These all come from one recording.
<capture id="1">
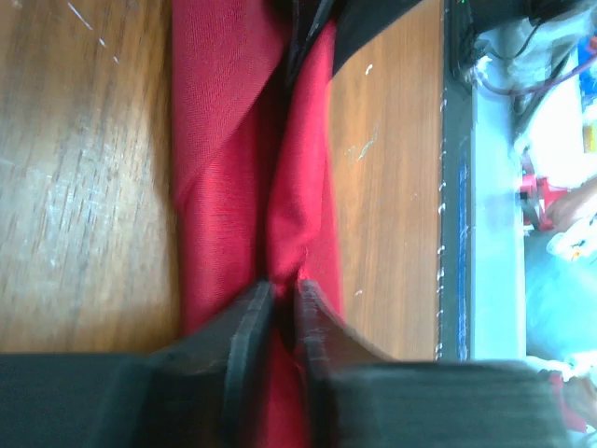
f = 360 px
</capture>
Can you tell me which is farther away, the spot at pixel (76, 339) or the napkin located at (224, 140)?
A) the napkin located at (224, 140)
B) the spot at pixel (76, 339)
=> A
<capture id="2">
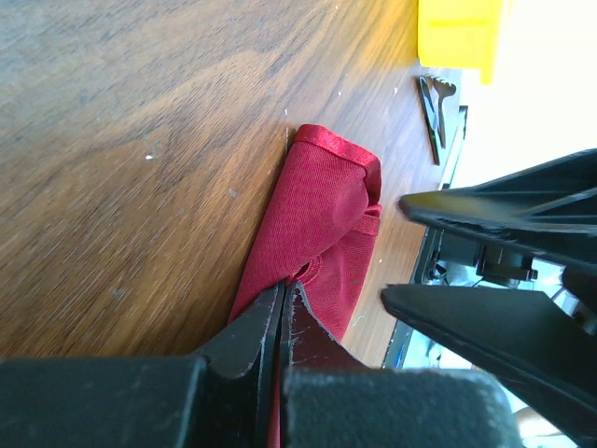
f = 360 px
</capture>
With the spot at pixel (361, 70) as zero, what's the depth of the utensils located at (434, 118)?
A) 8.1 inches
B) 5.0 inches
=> A
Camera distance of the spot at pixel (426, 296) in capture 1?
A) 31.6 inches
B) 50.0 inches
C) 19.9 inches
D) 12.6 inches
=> D
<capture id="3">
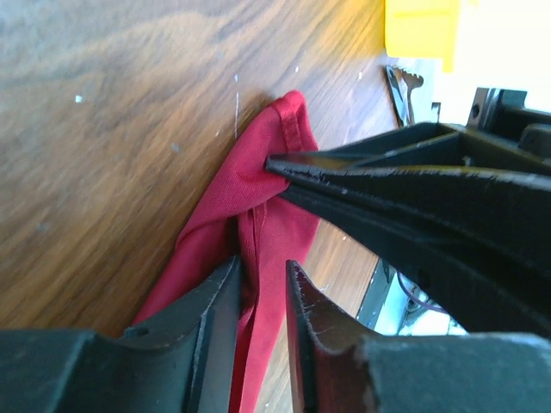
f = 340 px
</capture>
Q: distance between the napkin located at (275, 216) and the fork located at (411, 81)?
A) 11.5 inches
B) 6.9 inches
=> A
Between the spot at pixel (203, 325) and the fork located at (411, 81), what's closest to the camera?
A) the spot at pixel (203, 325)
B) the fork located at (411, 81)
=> A
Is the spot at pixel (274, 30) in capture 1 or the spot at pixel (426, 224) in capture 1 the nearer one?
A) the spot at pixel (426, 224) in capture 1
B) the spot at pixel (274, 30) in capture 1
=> B
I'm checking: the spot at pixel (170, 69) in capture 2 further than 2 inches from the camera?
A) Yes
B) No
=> A
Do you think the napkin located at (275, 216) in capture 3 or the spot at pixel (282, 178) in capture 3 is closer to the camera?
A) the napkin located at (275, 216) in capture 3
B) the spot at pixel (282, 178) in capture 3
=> B
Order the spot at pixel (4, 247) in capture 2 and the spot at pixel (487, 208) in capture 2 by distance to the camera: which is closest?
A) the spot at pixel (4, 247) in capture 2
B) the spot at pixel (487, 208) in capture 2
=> A
